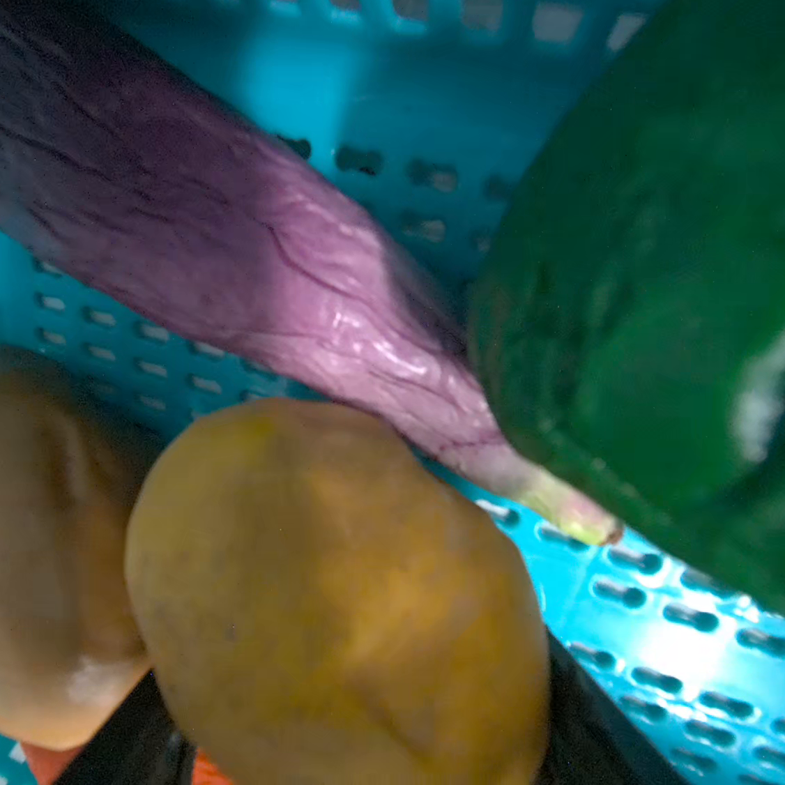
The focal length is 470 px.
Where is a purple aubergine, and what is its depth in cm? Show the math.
Location: (182, 224)
Edge pixels: (157, 324), (280, 142)
Size in the image = sqrt((280 - 157)^2 + (324 - 142)^2) = 220 px
Physical size ≈ 3.4 cm
Depth = focal length * physical size / size in the image = 470 * 3.4 / 220 = 7.3 cm
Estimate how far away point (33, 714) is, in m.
0.090
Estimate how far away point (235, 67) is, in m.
0.091
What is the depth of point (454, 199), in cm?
9.0
